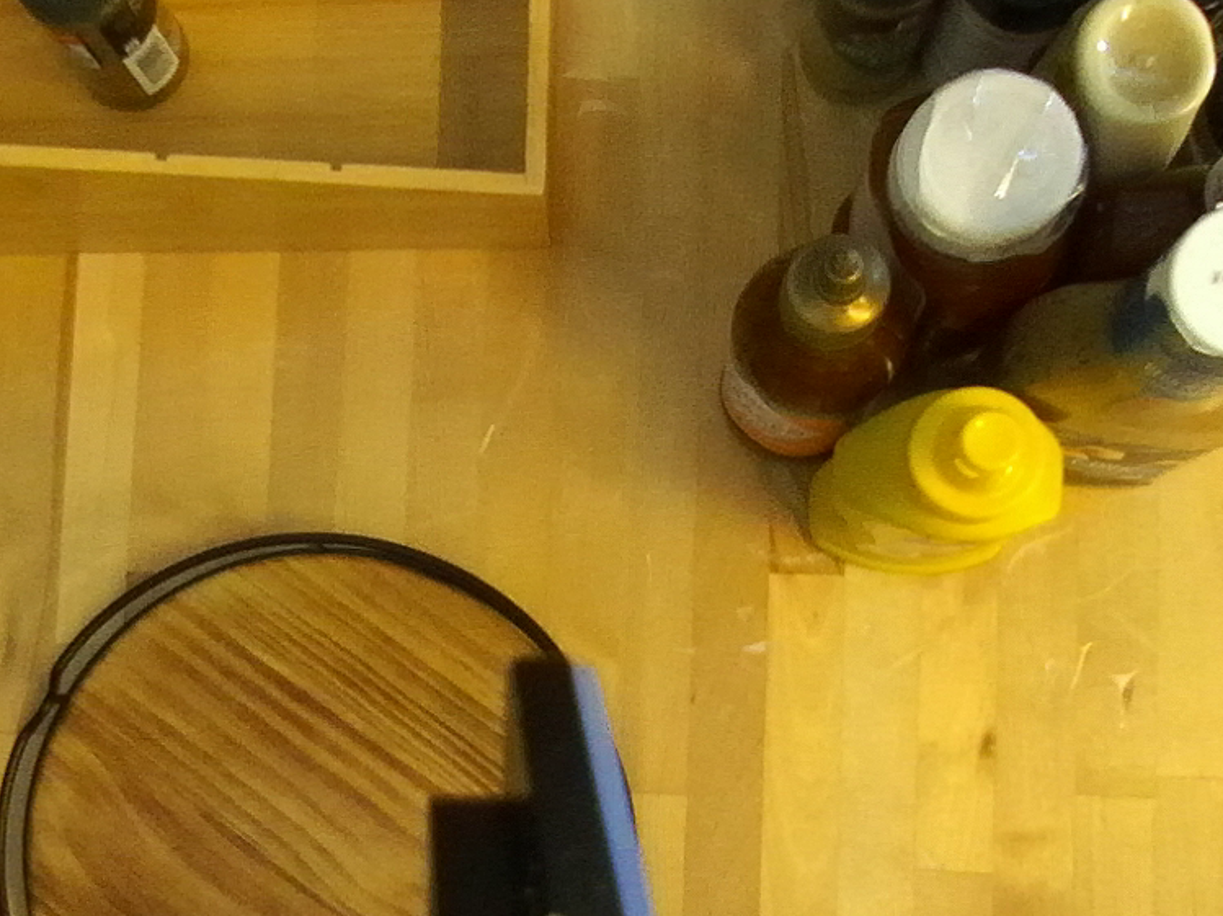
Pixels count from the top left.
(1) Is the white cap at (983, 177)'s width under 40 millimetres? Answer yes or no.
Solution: no
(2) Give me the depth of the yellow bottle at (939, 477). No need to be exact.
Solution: about 517 millimetres
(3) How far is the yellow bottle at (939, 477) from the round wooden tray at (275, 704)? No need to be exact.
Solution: about 261 millimetres
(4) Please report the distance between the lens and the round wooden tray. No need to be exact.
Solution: about 654 millimetres
